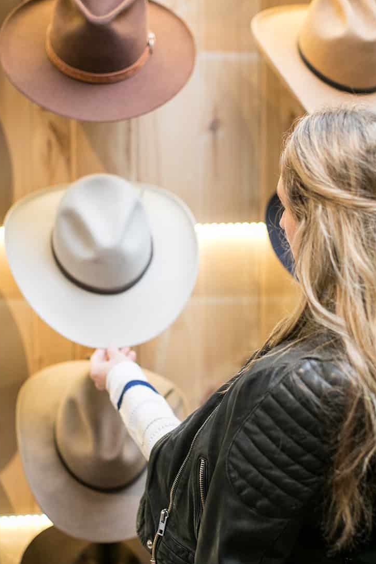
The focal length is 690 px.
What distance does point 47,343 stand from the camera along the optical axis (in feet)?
6.45

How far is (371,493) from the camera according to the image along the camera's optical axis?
2.83 ft

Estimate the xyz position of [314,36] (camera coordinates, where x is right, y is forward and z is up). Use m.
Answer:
(0.32, 1.72, 0.61)

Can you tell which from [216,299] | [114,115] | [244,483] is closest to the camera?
[244,483]

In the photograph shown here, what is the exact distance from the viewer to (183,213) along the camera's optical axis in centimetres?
183

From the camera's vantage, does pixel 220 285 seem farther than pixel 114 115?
Yes

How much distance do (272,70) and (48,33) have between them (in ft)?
2.20

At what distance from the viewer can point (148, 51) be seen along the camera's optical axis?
1738 mm

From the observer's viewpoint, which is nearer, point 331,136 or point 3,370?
point 331,136

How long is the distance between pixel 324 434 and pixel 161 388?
3.47ft

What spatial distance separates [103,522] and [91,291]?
1.94 feet

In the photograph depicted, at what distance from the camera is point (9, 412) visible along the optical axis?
1.94 m

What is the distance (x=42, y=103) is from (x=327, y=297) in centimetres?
103

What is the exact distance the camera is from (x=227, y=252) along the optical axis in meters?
2.01

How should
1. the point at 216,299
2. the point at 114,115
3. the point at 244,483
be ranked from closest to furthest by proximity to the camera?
1. the point at 244,483
2. the point at 114,115
3. the point at 216,299

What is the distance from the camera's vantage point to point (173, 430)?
1.15m

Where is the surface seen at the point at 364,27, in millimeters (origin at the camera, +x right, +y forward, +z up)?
(433, 1689, 623)

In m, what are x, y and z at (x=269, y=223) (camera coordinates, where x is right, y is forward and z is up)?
(0.22, 1.88, 0.16)

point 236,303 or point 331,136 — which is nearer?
point 331,136

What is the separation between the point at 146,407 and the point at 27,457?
0.59 m

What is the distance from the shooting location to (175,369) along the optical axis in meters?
2.02

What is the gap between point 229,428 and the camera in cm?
88

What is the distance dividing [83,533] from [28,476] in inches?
7.8
